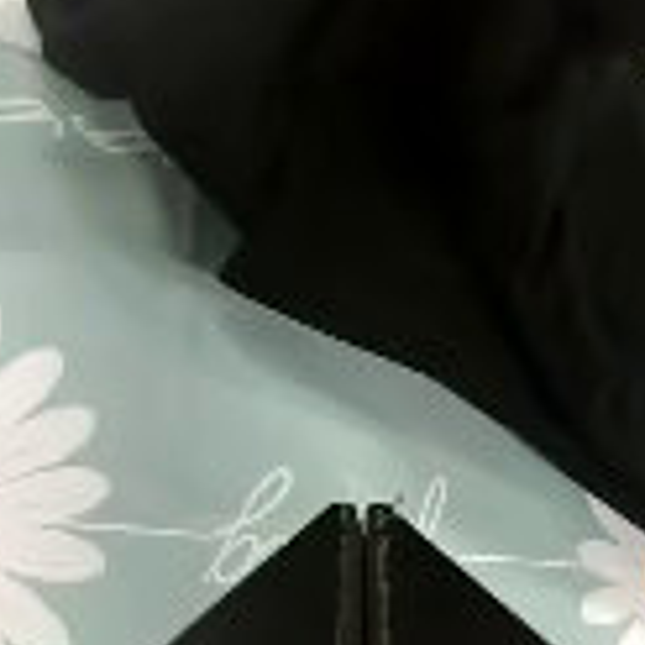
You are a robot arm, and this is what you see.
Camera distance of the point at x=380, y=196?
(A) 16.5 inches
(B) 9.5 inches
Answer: (A) 16.5 inches
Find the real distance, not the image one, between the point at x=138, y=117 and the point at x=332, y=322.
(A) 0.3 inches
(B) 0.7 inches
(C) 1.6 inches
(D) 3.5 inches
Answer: (D) 3.5 inches
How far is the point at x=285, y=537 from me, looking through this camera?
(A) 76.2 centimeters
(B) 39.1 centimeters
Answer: (B) 39.1 centimeters
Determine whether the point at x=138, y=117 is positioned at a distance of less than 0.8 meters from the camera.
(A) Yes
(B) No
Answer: (A) Yes
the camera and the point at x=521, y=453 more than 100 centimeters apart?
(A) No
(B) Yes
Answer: (A) No
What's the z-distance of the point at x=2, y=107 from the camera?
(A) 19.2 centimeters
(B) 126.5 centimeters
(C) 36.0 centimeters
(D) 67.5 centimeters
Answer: (C) 36.0 centimeters
